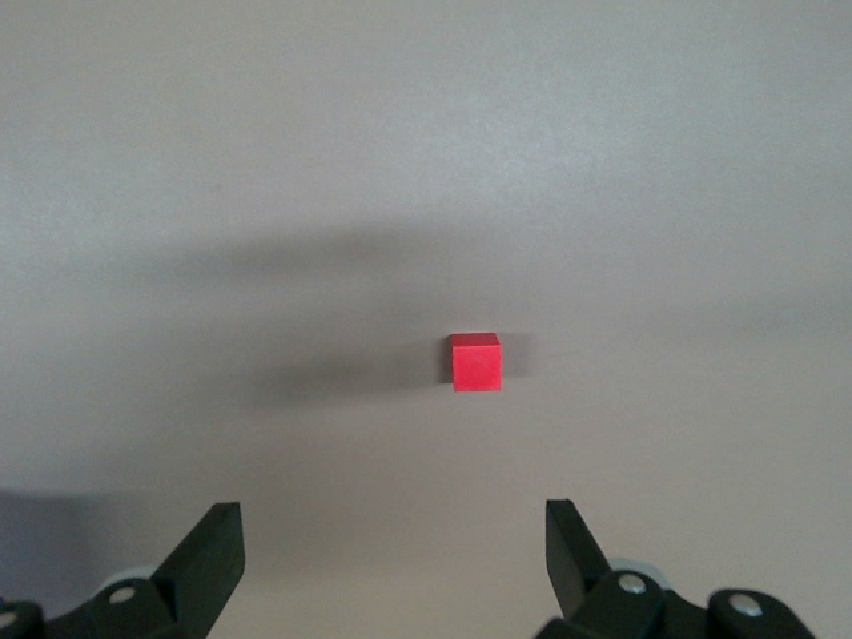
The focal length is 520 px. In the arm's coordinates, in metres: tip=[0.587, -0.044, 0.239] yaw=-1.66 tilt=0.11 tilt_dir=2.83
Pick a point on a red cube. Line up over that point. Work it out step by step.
Red cube: at (477, 358)
Going straight down, the gripper lands at: (419, 326)
Offset right in the image ≈ 0.043 m
Offset up in the image ≈ -0.016 m
Image right, in the arm's axes = (cos(yaw), sin(yaw)) = (cos(-1.66), sin(-1.66)) = (-0.089, -0.996)
Image up, in the arm's axes = (-sin(yaw), cos(yaw)) = (0.996, -0.089)
Move = offset right * image right + offset up * image up = 0.043 * (-0.089, -0.996) + (-0.016) * (0.996, -0.089) = (-0.020, -0.041) m
Goal = tip + move = (0.587, -0.044) + (-0.020, -0.041) = (0.567, -0.085) m
Distance to move = sqrt((-0.020)^2 + (-0.041)^2) = 0.046 m
Already lined up (within 0.02 m)? 0.046 >= 0.02, so no
